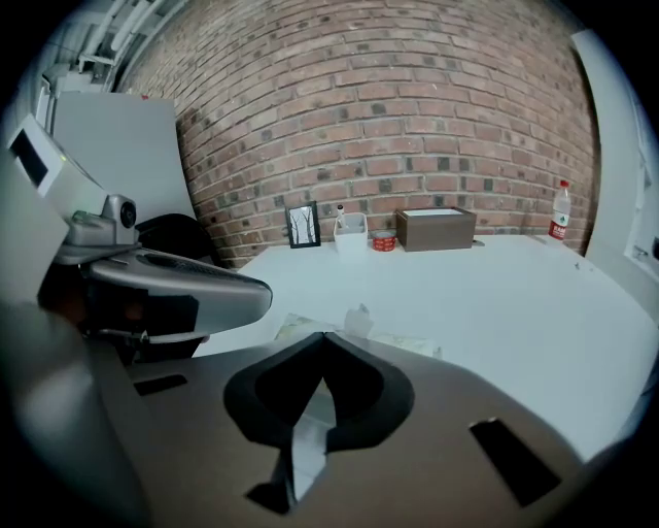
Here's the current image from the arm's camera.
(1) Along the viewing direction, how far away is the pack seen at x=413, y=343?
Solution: Around 0.125 metres
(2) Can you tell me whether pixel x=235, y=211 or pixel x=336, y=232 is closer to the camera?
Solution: Pixel x=336, y=232
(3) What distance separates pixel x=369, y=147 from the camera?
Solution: Around 0.392 metres
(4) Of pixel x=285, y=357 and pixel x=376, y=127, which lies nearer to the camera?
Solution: Pixel x=285, y=357
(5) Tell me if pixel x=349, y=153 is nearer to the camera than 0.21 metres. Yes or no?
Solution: No
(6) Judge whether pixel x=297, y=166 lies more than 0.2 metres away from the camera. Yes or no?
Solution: Yes
